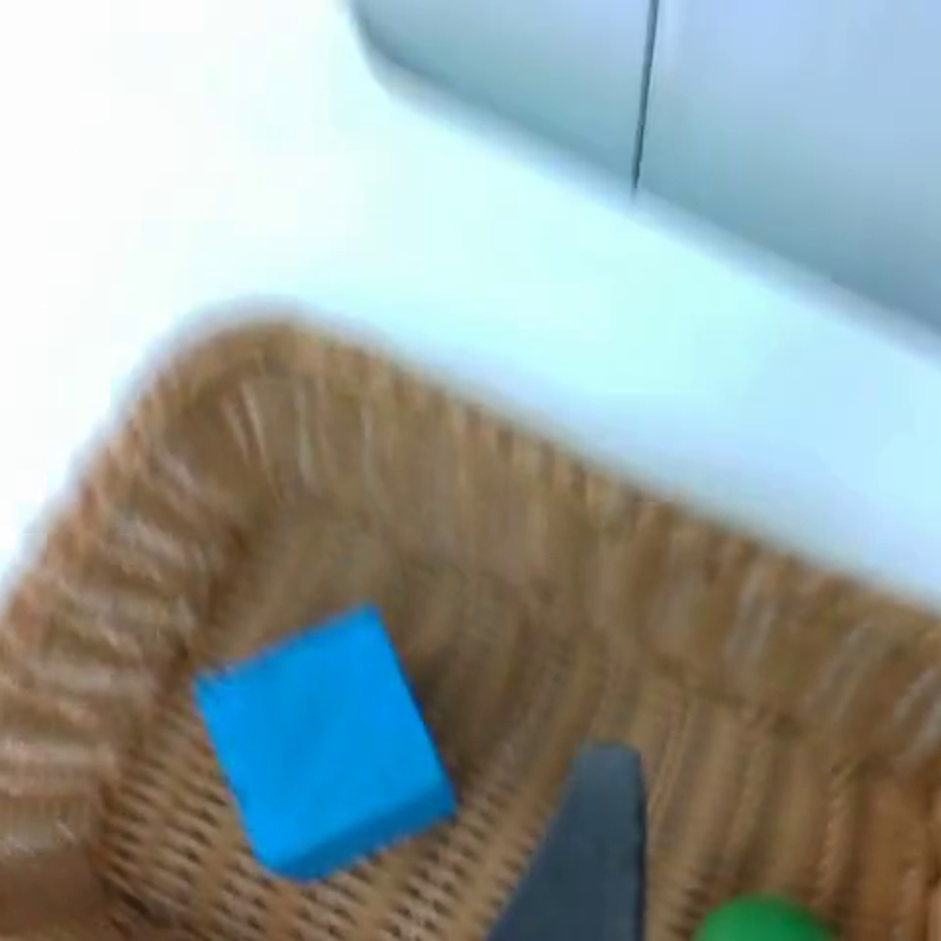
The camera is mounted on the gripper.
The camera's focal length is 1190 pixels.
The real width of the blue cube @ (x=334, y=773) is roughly 1.9 in.
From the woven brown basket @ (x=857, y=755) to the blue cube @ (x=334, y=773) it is 6.1 in.
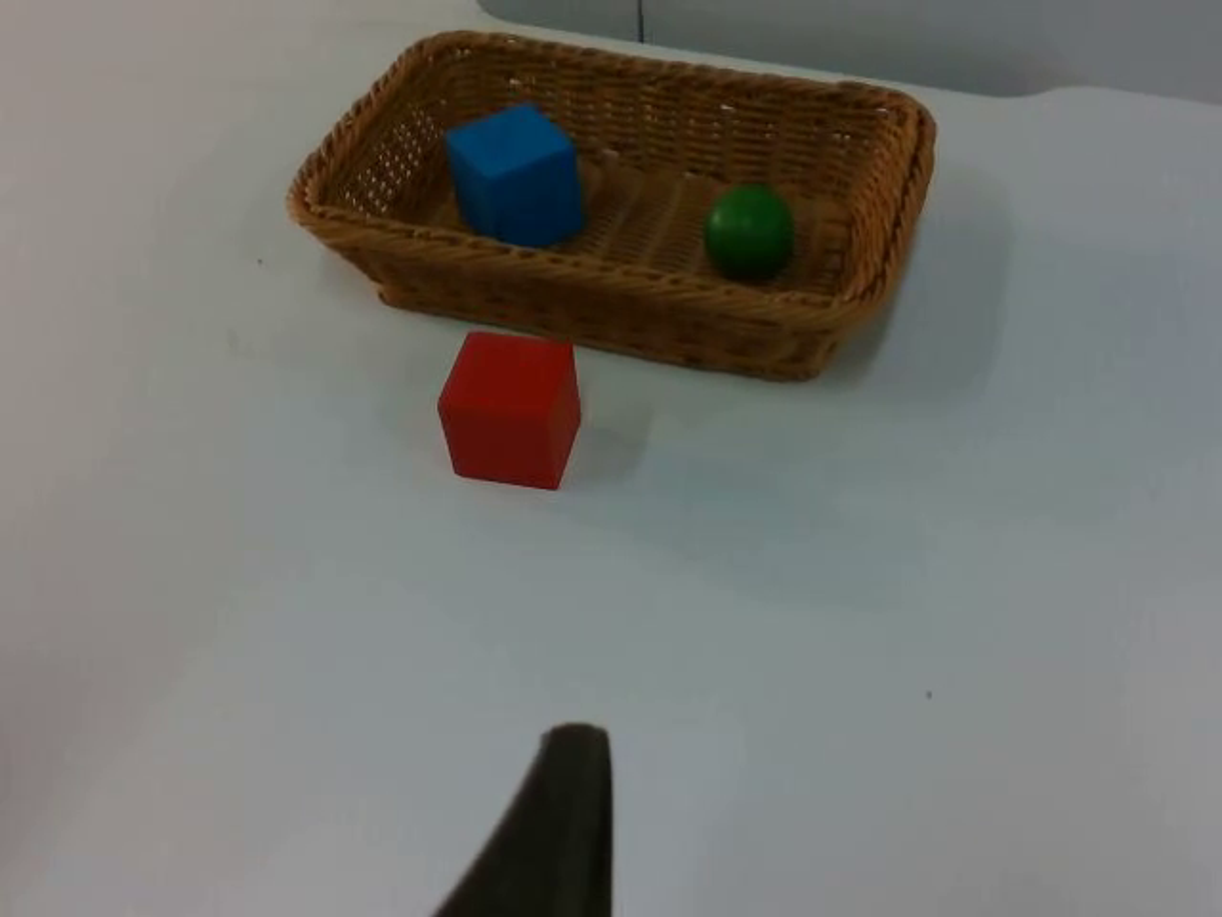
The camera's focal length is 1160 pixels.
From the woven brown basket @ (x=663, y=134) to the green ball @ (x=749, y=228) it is 4.6 in.
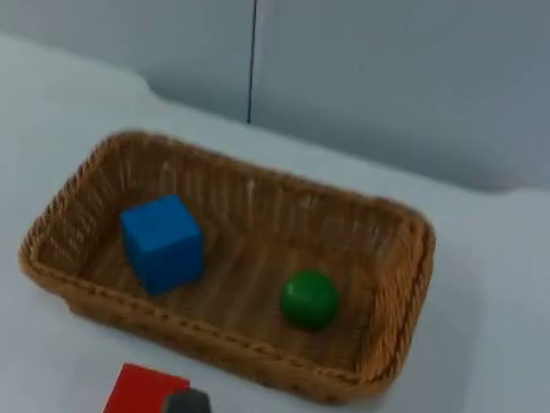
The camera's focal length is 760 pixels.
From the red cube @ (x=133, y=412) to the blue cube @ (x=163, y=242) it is 5.4 in.
